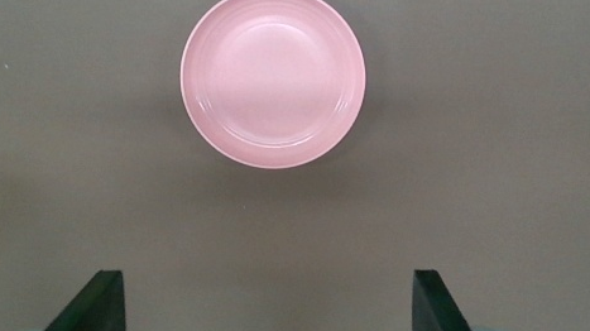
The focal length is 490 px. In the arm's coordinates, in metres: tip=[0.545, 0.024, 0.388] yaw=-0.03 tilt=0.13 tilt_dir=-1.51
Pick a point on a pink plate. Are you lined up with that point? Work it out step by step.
Pink plate: at (274, 76)
Going straight down, the gripper lands at: (287, 74)
Error right in the image ~ -0.014 m
Error up in the image ~ -0.001 m
Image right, in the arm's axes = (cos(yaw), sin(yaw)) = (cos(-0.03), sin(-0.03)) = (1.000, -0.030)
Image up, in the arm's axes = (-sin(yaw), cos(yaw)) = (0.030, 1.000)
Move = error right * image right + error up * image up = -0.014 * (1.000, -0.030) + (-0.001) * (0.030, 1.000) = (-0.014, -0.001) m
New position = tip + move = (0.545, 0.024) + (-0.014, -0.001) = (0.531, 0.023) m
Length of the move = sqrt((-0.014)**2 + (-0.001)**2) = 0.014 m
Lined up (within 0.02 m)? 0.014 < 0.02, so yes
